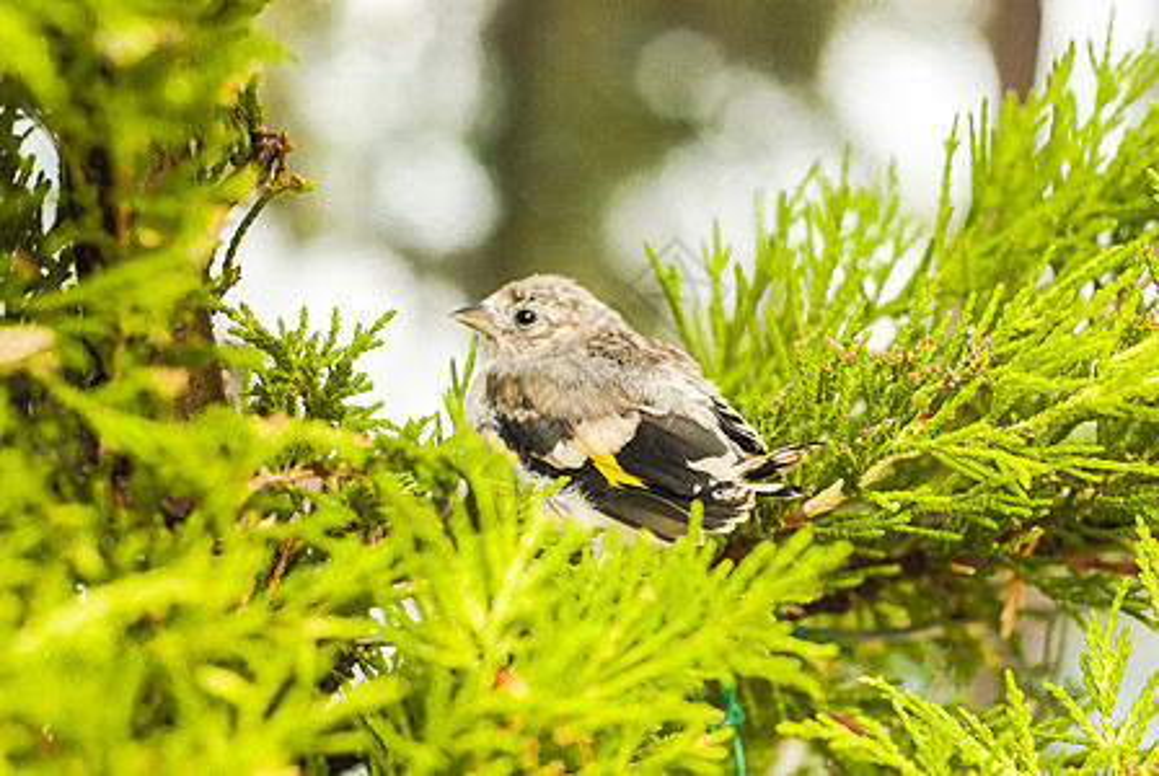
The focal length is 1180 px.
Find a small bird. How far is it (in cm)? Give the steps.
Location: (614, 415)
Endpoints: (456, 311), (751, 508)
Apparent size = √((751 - 456)² + (508 - 311)²) = 355 px
Physical size ≈ 9.8 cm
Distance = focal length · physical size / apparent size = 1180 · 9.8 / 355 = 32.6 cm
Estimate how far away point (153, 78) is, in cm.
21.5
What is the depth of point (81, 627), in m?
0.20
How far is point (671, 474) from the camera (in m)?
0.30
